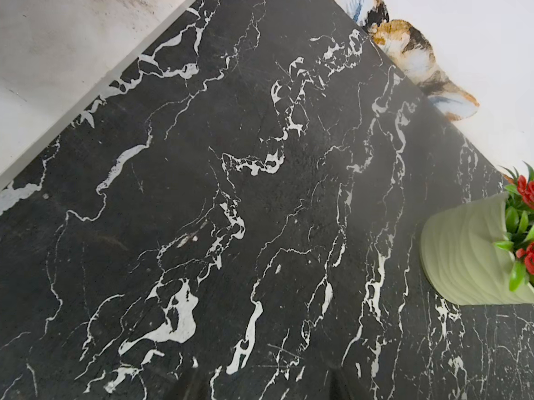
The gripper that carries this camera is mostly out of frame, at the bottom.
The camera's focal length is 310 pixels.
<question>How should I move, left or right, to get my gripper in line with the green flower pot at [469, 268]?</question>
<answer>Right.</answer>
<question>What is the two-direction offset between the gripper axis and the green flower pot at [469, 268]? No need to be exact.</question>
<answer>19 centimeters right, 9 centimeters down.</answer>
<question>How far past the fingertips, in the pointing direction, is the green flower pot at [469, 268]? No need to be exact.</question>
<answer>18 centimeters.</answer>
